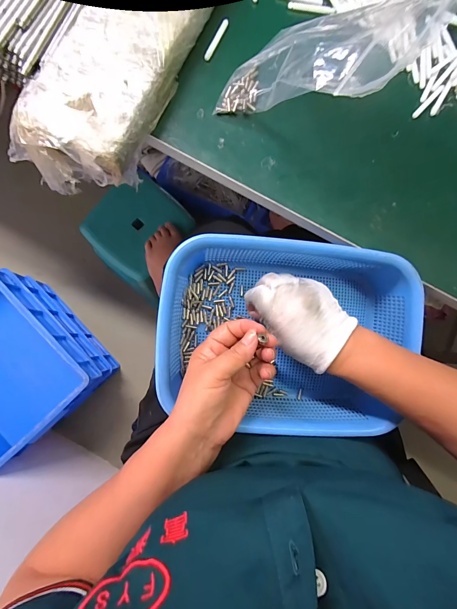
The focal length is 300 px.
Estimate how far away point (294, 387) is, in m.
0.30
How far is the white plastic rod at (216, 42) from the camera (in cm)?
35.9
